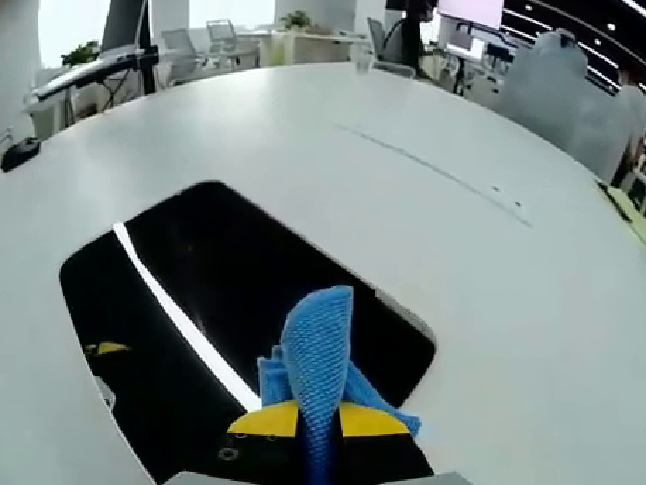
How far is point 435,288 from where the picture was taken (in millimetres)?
191

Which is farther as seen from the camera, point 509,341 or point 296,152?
point 296,152

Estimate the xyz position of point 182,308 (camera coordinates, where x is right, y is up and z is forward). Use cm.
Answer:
(-8.0, -3.7, 15.3)

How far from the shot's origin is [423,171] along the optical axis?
12.60 inches

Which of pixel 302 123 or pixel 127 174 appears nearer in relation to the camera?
pixel 127 174

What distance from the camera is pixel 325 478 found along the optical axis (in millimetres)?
74

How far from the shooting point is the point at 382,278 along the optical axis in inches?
7.60

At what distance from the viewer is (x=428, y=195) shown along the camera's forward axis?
281 millimetres

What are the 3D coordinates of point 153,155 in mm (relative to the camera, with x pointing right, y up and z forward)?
(-198, 108, 301)

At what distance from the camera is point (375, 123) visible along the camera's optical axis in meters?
0.42

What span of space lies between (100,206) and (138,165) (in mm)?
78

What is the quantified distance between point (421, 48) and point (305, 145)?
2.11 m

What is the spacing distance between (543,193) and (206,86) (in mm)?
676

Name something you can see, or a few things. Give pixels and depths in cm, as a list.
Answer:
- blue cleaning cloth (320, 347): 10.8 cm

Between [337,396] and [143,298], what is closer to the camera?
[337,396]

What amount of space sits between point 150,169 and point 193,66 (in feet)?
9.21

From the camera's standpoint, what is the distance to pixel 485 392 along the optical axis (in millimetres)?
136

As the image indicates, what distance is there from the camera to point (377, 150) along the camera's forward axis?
34.5cm
